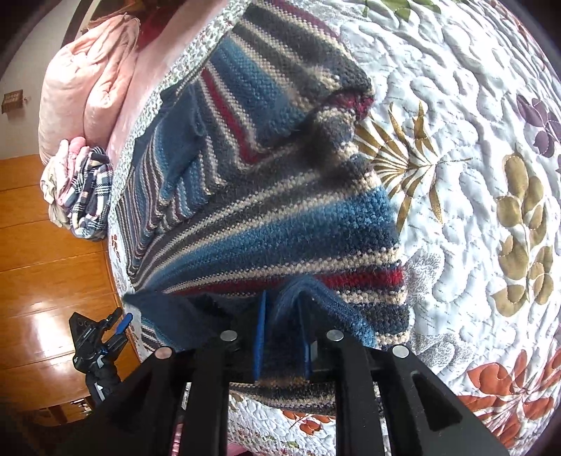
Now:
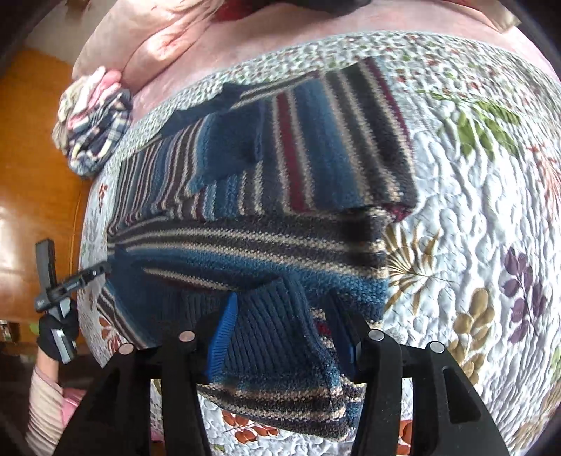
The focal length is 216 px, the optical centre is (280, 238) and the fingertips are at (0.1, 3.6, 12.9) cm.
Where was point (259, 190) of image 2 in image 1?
[215, 164]
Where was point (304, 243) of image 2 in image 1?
[274, 192]
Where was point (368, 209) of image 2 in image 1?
[315, 116]
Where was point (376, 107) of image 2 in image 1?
[282, 24]
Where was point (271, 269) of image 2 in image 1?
[255, 236]
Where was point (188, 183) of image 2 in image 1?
[160, 192]
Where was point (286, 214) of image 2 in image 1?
[245, 172]
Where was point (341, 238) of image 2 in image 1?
[307, 166]
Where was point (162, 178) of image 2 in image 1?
[145, 202]
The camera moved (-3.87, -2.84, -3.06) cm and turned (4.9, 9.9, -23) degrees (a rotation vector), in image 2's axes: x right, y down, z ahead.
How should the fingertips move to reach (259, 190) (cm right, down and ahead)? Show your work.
Match in image 1: (215, 164)
Lens distortion: small
Without the rotation = (215, 164) rotated by (-4.9, -9.9, 23) degrees = (208, 153)
Disparity in x = 208 − 259 = -51 px
Pixels from centre = 208 − 280 = -72 px
Depth = (focal length × move right − pixels from centre × move ahead) ÷ disparity = (216 × (-3.87) − (-72) × (-3.06)) ÷ (-51) = (-835.92 − 220.32) ÷ (-51) = -1056.24 ÷ (-51) = 20.7 cm
Right of the camera = (x − centre x) × depth ÷ focal length = (259 − 280) × 20.7 ÷ 216 = -2.0 cm
Down from the camera = (y − centre y) × depth ÷ focal length = (190 − 238) × 20.7 ÷ 216 = -4.6 cm
Offset = (right, down, depth) − fingertips = (-2.0, -4.6, 20.7) − (0.1, 3.6, 12.9) = (-2.1, -8.2, 7.8) cm
Between the fingers? no
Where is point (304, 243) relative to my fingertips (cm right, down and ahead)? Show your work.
Match in image 1: (274, 192)
Lens distortion: small
Without the rotation = (274, 192) rotated by (-4.9, -9.9, 23) degrees = (252, 204)
Disparity in x = 252 − 304 = -52 px
Pixels from centre = 252 − 280 = -28 px
Depth = (focal length × move right − pixels from centre × move ahead) ÷ disparity = (216 × (-3.87) − (-28) × (-3.06)) ÷ (-52) = (-835.92 − 85.68) ÷ (-52) = -921.6 ÷ (-52) = 17.7 cm
Right of the camera = (x − centre x) × depth ÷ focal length = (304 − 280) × 17.7 ÷ 216 = 2.0 cm
Down from the camera = (y − centre y) × depth ÷ focal length = (243 − 238) × 17.7 ÷ 216 = 0.4 cm
Offset = (right, down, depth) − fingertips = (2.0, 0.4, 17.7) − (0.1, 3.6, 12.9) = (1.9, -3.2, 4.8) cm
Between the fingers? no
